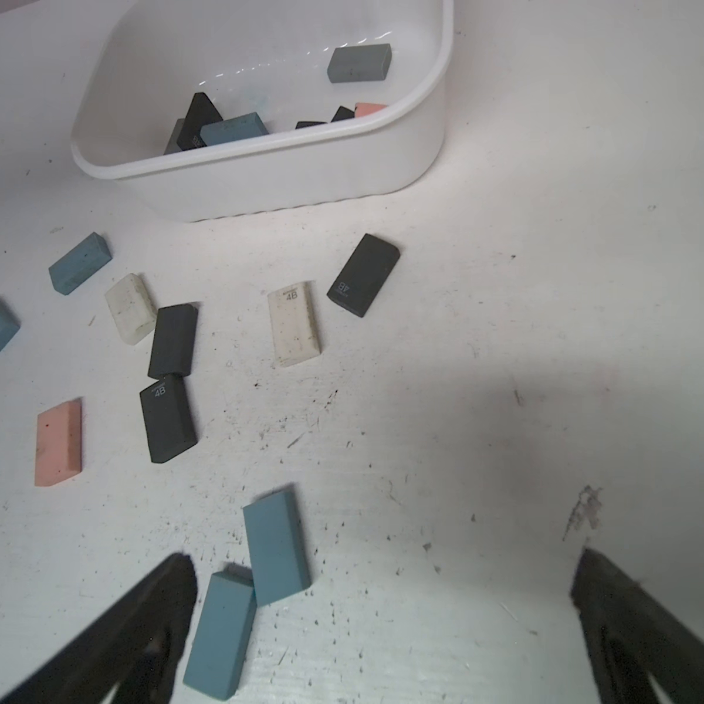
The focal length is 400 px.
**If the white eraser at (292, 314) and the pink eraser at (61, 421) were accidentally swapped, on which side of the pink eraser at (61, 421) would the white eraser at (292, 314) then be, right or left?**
left

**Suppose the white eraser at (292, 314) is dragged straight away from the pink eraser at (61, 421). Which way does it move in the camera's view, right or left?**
right

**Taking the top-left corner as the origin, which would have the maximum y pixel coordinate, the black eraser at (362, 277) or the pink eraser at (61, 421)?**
the pink eraser

